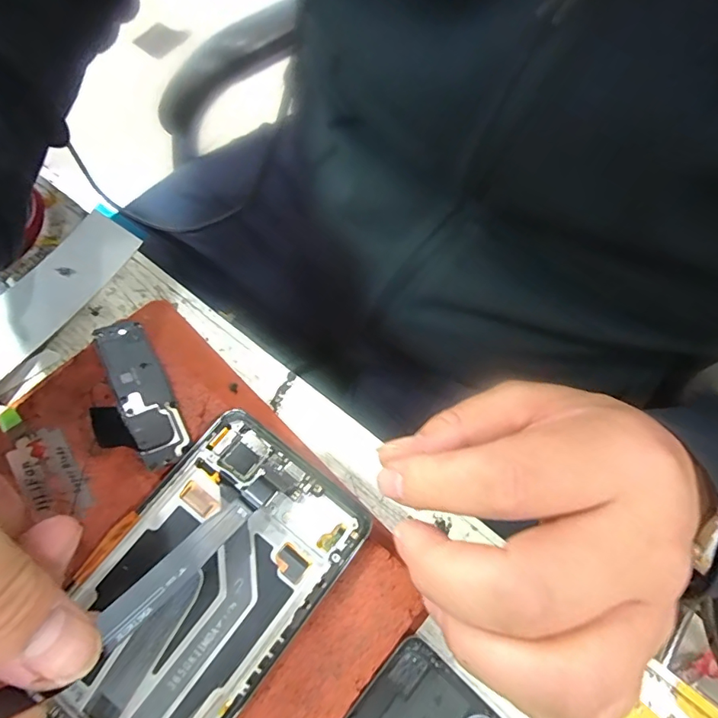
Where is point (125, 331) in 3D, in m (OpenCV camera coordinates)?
(-0.101, -0.012, 0.208)

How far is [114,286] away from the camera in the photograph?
259 millimetres

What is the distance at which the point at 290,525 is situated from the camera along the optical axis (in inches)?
7.34

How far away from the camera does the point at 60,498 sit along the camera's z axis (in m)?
0.188

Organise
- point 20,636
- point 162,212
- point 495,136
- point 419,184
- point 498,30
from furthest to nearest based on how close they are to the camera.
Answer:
point 162,212, point 419,184, point 495,136, point 498,30, point 20,636

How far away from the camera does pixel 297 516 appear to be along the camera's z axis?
0.189m

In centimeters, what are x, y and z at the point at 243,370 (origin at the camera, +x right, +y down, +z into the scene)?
(-5.9, 0.6, 24.6)

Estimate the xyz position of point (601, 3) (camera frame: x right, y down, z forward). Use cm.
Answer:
(7.4, -10.8, 14.9)

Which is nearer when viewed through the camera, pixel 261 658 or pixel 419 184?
pixel 261 658

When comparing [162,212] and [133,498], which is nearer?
[133,498]

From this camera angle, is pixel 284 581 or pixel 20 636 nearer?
pixel 20 636

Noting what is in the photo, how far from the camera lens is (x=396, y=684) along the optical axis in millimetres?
190

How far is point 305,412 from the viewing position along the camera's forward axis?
24.0cm

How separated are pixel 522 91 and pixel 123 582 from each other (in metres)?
0.227

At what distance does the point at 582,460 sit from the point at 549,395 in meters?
0.049

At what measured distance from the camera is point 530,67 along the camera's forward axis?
0.164 meters

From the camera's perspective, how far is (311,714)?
6.62 inches

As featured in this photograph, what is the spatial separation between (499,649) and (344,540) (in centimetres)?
7.1

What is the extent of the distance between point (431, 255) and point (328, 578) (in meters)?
0.189

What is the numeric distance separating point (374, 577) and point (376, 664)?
2.9 cm

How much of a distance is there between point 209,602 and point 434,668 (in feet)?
0.312

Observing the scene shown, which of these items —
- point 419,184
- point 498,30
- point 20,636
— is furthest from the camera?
point 419,184

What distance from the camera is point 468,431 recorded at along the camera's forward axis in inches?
7.08
